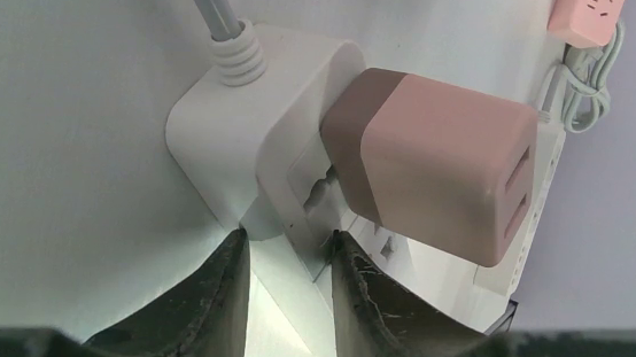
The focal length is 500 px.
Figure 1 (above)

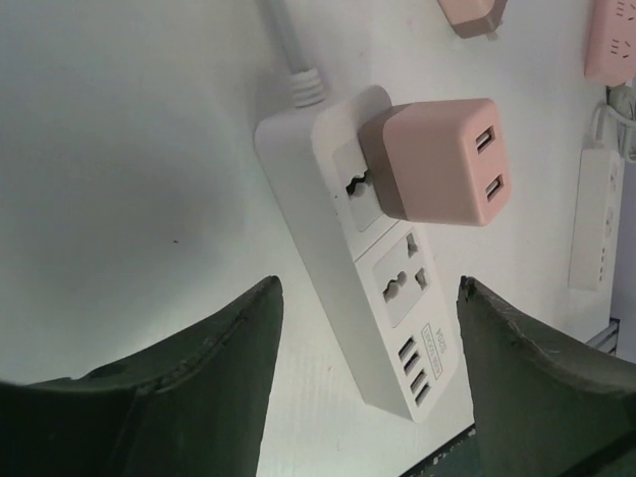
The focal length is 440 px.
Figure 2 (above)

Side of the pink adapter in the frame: right.
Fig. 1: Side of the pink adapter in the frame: right.
